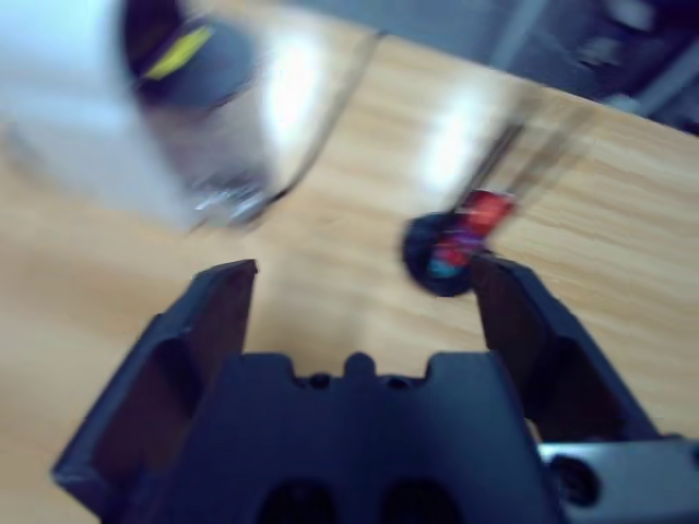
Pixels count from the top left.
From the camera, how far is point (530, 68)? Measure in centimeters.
168.7 centimeters.
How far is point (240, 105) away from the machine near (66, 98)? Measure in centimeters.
Best guess: 12.6 centimeters.
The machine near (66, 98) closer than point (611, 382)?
Nope
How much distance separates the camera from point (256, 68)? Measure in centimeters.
The camera is 23.3 centimeters from point (256, 68).
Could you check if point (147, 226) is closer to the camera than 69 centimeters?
Yep
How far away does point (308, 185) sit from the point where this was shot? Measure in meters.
Roughly 0.403 meters from the viewpoint.
